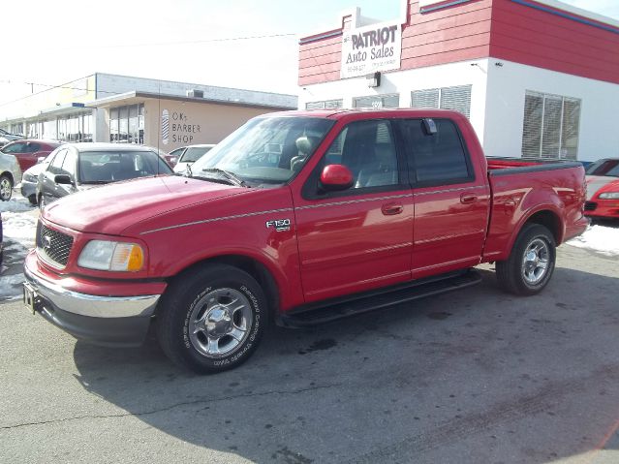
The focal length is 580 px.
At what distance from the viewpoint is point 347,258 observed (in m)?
4.73

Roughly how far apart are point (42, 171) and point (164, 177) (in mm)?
6940

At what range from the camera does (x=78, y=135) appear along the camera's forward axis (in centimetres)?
4245

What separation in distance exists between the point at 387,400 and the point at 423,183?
2125 millimetres

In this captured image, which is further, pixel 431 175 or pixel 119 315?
pixel 431 175

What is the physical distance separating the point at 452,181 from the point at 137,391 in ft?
10.9

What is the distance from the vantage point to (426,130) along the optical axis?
214 inches

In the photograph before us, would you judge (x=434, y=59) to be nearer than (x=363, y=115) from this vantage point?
No

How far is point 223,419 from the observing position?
143 inches

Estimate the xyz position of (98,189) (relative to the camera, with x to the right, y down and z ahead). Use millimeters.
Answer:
(-1777, -359, 4888)

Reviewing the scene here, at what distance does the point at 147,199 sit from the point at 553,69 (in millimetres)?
13993

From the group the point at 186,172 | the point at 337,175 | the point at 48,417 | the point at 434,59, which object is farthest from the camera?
the point at 434,59

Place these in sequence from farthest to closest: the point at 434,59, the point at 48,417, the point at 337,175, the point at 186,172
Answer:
the point at 434,59, the point at 186,172, the point at 337,175, the point at 48,417

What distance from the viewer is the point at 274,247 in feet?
14.2

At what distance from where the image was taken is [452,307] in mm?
6089

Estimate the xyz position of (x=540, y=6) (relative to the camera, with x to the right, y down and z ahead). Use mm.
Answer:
(5815, -5692, 14636)

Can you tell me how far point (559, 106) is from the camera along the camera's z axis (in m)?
15.8

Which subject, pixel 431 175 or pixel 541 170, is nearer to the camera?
pixel 431 175

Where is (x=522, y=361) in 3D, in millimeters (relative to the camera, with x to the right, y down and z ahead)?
(1692, 1031, 4608)

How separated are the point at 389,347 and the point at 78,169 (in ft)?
20.7

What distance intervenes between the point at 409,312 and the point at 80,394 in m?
3.23

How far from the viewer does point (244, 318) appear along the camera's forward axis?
14.2 feet

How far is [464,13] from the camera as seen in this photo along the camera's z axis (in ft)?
46.9
